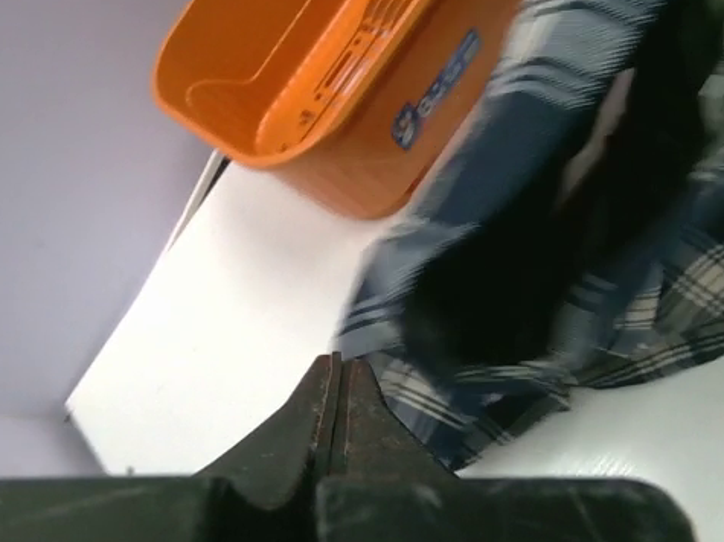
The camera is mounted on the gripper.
Input: When you look at this picture and think about how far things are from the camera, which would you say is nearer, point (634,399) or point (395,116)? Reply in plain English.
Output: Of the two, point (634,399) and point (395,116), the one nearest the camera is point (634,399).
Input: Based on this photo, what's the distance between point (395,116) and point (151,434) in inches? A rough figure will do. Reply in plain English.
Output: The Euclidean distance from point (395,116) to point (151,434) measures 17 inches.
Input: Quick one: depth of point (262,279) in inches? A rough figure will do. Reply in plain English.
Output: Measured from the camera, point (262,279) is 26 inches away.
